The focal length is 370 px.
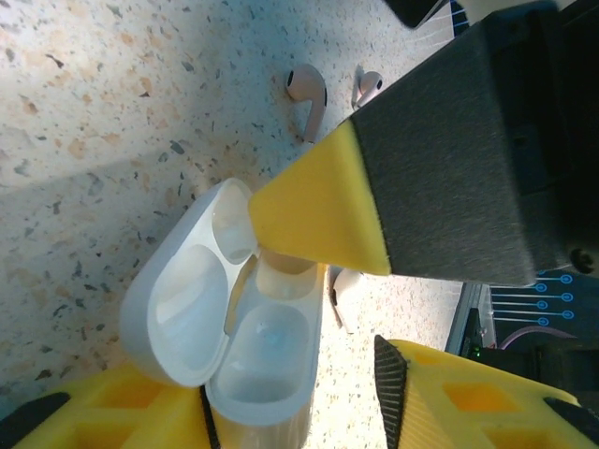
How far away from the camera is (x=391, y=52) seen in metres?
0.280

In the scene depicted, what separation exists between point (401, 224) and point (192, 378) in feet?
0.169

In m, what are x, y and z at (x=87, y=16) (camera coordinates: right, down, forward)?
(-0.050, -0.049, 0.085)

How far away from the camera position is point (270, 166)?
141 millimetres

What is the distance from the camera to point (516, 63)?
0.079 meters

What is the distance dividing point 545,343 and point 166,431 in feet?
1.505

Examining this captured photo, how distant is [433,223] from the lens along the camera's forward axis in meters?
0.080

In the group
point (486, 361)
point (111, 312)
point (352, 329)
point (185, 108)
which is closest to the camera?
point (111, 312)

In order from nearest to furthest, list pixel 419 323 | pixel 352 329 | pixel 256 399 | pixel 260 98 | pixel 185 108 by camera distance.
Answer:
pixel 256 399 < pixel 185 108 < pixel 260 98 < pixel 352 329 < pixel 419 323

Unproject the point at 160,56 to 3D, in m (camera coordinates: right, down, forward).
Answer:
(-0.039, -0.047, 0.102)

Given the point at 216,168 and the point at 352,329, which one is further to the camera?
the point at 352,329

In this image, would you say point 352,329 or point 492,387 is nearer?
point 492,387

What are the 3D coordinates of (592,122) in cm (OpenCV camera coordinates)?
(6.4, -2.2, 7.8)

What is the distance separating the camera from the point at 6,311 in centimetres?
6.9

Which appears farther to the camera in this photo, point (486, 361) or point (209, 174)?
point (486, 361)

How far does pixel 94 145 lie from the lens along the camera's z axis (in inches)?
3.34

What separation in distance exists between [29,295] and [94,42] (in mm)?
59

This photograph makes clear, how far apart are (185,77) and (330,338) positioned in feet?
0.419

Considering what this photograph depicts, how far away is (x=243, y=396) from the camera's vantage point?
0.061m

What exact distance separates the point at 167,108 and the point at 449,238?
0.082 meters

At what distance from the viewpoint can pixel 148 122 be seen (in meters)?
0.097

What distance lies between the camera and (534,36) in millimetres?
79

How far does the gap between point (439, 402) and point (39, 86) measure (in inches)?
3.86
